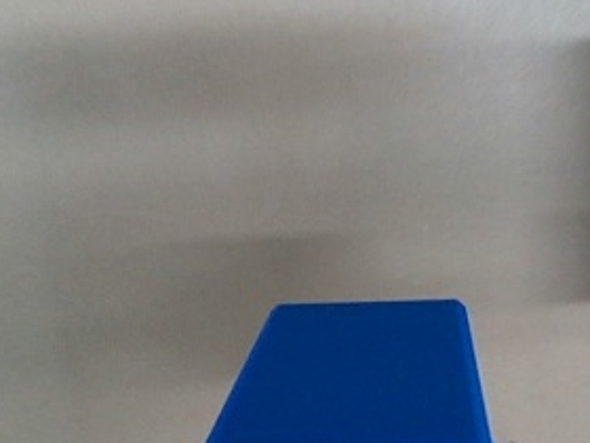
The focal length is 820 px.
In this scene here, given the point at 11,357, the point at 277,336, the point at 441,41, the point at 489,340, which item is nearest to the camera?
the point at 277,336

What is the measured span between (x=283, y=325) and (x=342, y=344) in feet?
0.057

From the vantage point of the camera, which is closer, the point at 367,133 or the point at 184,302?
the point at 367,133

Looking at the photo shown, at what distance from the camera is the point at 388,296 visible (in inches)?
11.75

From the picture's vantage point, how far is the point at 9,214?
0.307 meters

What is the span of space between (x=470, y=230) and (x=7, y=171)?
16.6 cm

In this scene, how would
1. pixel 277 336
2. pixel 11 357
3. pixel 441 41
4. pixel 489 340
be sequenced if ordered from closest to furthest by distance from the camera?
pixel 277 336, pixel 441 41, pixel 489 340, pixel 11 357

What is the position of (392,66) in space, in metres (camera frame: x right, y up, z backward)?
(0.034, 0.054, -0.278)

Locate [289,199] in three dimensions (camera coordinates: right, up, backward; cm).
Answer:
(-0.1, 0.8, -29.4)

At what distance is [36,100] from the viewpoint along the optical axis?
0.972 ft

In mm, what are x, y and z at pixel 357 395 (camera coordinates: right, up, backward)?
(11, -31, -147)

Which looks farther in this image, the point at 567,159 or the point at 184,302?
the point at 184,302

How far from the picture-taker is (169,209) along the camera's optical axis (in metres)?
0.300

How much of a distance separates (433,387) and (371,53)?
0.157 metres

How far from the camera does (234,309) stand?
1.006ft

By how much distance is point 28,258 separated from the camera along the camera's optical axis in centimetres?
31.1

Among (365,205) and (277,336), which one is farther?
(365,205)

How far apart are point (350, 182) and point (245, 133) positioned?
1.60 inches

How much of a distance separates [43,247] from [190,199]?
0.057 meters

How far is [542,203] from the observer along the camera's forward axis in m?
0.283

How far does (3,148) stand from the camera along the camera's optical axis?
0.302 metres

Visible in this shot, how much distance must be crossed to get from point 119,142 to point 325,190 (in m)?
0.074

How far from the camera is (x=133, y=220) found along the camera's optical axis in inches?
11.92
